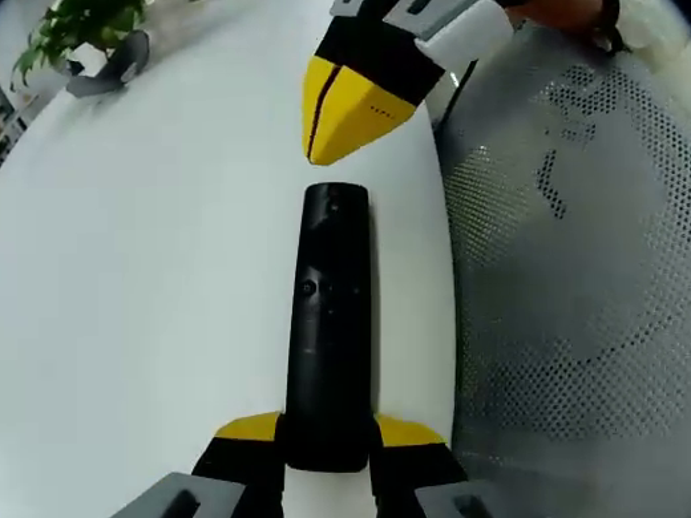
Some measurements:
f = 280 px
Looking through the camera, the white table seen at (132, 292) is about 14.5 cm away.
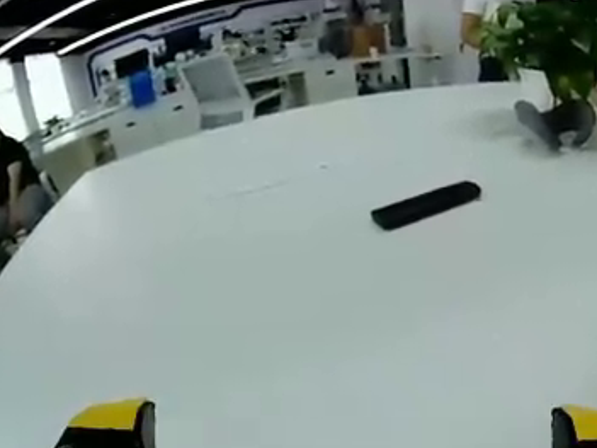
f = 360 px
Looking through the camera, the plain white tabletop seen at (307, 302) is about 32.3 cm away.
